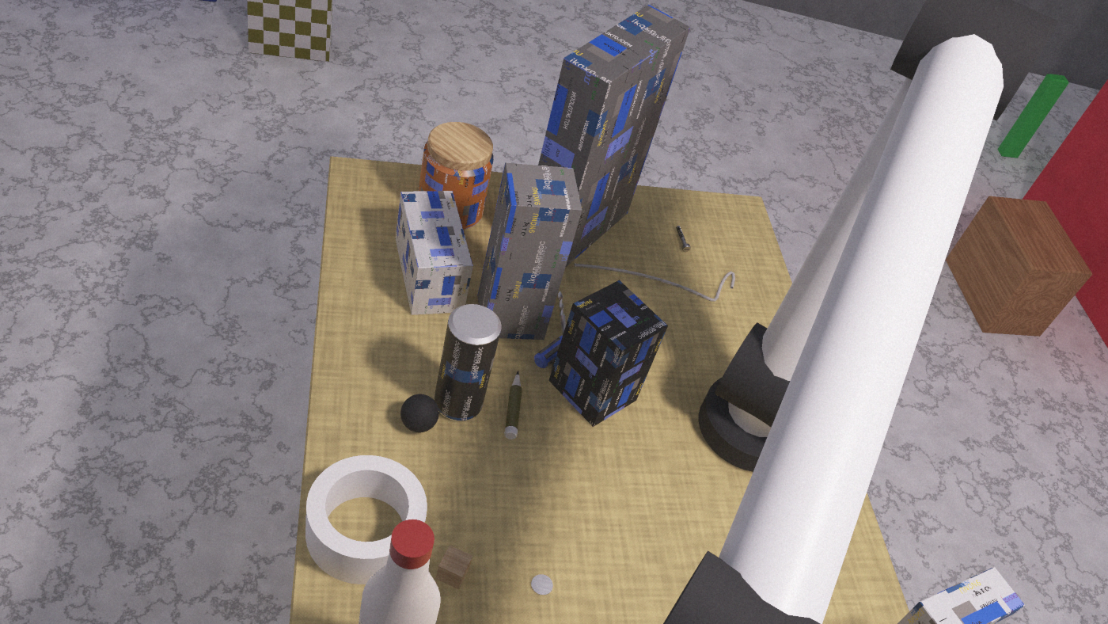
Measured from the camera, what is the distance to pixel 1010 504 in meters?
1.970

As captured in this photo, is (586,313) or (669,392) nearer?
(586,313)

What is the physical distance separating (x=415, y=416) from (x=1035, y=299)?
1.747m

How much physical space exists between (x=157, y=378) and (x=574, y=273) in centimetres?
92.4

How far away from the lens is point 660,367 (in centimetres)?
116.1

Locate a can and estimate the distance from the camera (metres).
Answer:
(466, 361), 0.974 metres

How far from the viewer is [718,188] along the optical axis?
248.5 cm

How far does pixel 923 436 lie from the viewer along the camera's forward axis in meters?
2.048

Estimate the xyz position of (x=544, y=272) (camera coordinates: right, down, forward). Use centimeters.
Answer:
(-1.1, -4.3, 106.7)

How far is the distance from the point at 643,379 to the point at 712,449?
0.109 metres

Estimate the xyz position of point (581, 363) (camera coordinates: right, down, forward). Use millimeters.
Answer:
(29, 55, 1051)

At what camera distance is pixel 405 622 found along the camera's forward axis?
73.0 cm

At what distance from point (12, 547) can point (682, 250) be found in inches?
43.84

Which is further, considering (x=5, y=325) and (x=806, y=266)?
(x=5, y=325)

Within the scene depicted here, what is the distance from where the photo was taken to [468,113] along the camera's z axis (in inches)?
97.92

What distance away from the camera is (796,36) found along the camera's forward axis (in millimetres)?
3098

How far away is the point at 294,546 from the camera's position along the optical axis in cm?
160.4

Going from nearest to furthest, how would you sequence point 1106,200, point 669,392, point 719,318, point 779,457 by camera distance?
point 779,457
point 669,392
point 719,318
point 1106,200
